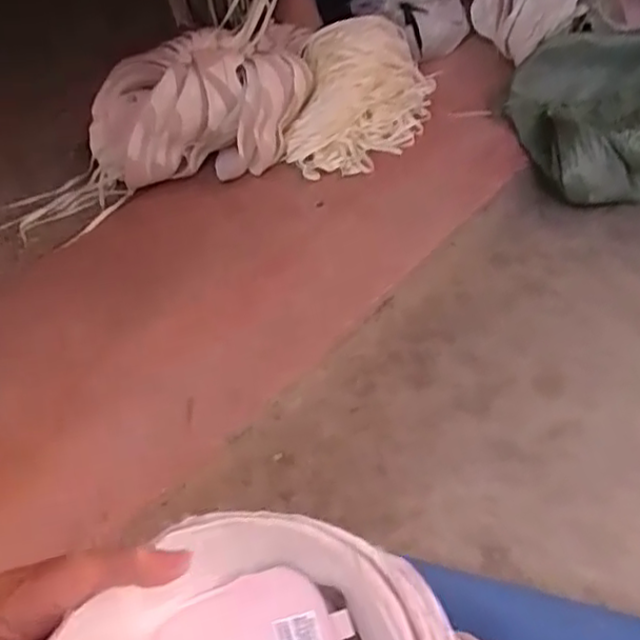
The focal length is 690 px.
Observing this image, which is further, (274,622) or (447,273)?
(447,273)

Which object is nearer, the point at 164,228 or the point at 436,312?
the point at 436,312

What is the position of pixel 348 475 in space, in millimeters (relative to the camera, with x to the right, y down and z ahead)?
(34, 181, 800)

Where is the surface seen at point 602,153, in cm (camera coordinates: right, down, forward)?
(42.8, -25.3, 104.8)

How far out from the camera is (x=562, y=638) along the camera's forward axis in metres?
0.625

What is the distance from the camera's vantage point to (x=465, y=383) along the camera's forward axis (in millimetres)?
889

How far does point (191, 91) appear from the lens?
118.0 cm

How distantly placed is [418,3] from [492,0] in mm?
190

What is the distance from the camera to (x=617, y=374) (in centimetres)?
88.0

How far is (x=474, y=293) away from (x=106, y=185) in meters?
0.670

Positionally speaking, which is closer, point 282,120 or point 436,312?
point 436,312

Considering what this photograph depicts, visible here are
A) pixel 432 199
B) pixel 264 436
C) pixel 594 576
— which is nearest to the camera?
pixel 594 576

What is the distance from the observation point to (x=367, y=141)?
1.272m

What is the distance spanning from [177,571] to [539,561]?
1.622 ft

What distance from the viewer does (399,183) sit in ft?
3.888

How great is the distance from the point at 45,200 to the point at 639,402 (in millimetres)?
1013

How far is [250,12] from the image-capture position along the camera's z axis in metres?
1.399

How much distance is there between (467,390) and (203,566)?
55.3cm

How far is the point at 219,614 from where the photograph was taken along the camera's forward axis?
39.1 centimetres

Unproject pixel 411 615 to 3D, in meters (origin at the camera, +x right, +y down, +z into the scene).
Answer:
(0.051, 0.167, 0.387)

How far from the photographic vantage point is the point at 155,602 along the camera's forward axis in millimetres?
382

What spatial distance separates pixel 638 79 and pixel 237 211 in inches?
30.82

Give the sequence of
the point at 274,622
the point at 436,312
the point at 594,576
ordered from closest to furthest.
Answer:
the point at 274,622 < the point at 594,576 < the point at 436,312
